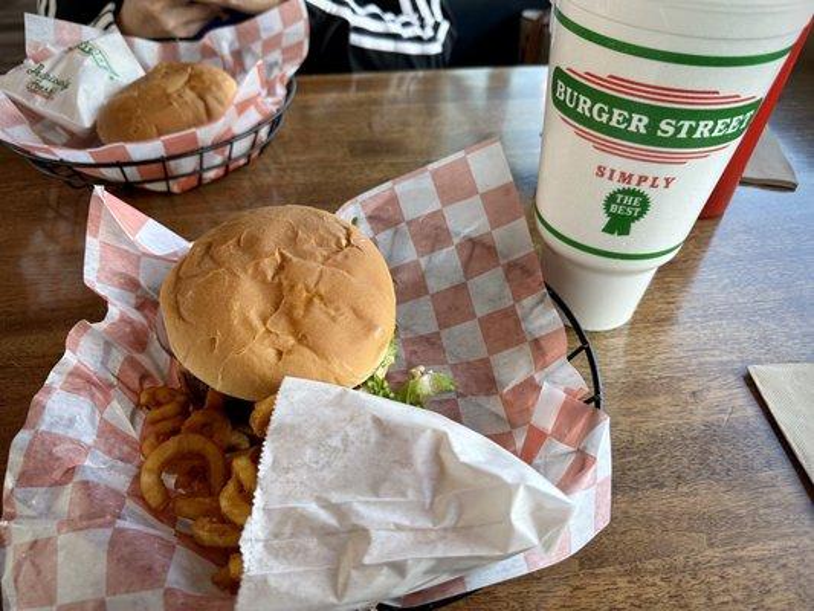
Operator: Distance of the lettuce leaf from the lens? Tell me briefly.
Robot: Somewhere near 49.1 cm.
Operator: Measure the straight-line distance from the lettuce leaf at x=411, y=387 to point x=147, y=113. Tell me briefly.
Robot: Around 25.5 cm.
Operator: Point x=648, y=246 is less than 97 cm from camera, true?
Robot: yes
